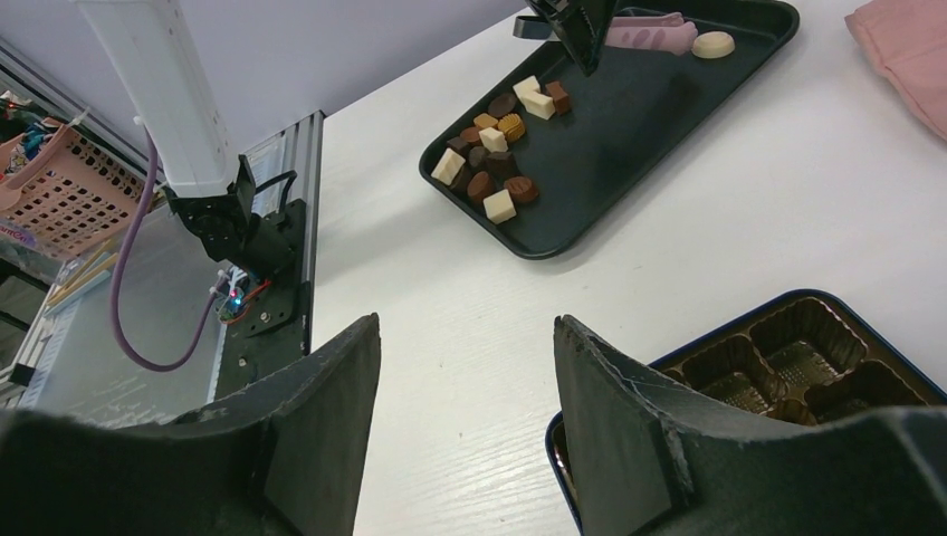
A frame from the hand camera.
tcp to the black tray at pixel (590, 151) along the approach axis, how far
31.0 centimeters.

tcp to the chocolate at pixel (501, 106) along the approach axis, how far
40.9 centimeters.

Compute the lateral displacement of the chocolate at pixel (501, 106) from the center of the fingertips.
Right 3.6 centimeters.

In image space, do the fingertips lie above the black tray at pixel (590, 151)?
No.

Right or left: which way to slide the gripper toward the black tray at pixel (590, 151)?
Right.

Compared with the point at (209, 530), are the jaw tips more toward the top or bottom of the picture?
Top.

